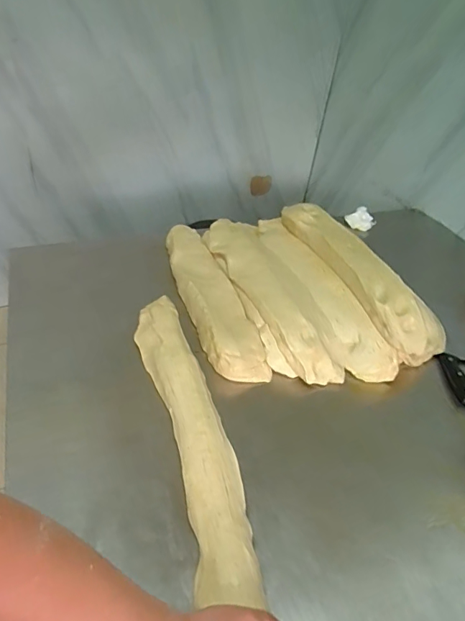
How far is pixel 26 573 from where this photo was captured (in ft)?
1.137

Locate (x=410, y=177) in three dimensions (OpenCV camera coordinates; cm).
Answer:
(60.2, -45.2, 149.8)

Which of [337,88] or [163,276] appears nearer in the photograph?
[163,276]

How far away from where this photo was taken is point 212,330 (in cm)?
82.2

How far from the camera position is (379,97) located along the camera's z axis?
5.247 ft

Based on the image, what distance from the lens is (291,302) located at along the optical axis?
0.910 meters

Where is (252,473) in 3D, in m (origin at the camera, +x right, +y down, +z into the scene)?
(0.029, 0.241, 0.650)

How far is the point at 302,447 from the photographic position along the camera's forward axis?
69.9 centimetres

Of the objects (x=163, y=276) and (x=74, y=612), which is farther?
(x=163, y=276)

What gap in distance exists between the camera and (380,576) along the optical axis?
0.550m

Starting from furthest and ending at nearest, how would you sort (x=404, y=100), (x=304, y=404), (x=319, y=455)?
1. (x=404, y=100)
2. (x=304, y=404)
3. (x=319, y=455)

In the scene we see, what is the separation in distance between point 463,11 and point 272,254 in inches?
34.14

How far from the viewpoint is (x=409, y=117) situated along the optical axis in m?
1.445

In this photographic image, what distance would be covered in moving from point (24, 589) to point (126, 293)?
2.508 ft

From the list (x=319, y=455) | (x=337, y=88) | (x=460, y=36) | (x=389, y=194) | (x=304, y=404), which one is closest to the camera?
(x=319, y=455)

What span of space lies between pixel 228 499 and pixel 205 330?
355mm

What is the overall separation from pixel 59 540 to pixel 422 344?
0.665 metres

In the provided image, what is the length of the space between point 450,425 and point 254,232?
2.159ft

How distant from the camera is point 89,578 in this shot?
0.375 meters

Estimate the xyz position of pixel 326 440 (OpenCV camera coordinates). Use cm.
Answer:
(15.2, 20.9, 71.2)

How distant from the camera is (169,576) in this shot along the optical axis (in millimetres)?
516

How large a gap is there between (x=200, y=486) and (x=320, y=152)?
6.209 ft

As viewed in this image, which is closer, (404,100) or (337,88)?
(404,100)
